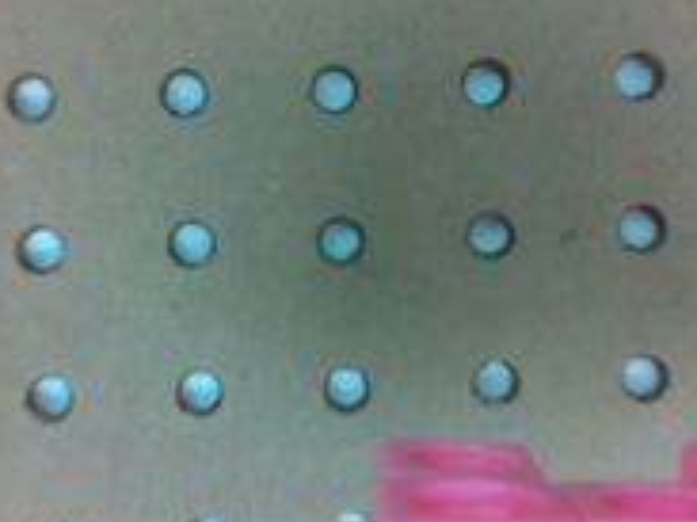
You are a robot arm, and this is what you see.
Tell me if the spot at column 420, row 9 is nearer to the camera than 30 centimeters. Answer yes or no.

yes

For this image, determine the depth of the spot at column 664, row 13. Give it in cm.

The camera depth at the spot at column 664, row 13 is 19.3 centimeters.

What is the true 3D distance from the spot at column 43, row 508 to the spot at column 165, row 158 (cm)?

The straight-line distance between the spot at column 43, row 508 and the spot at column 165, row 158 is 6.3 centimeters.

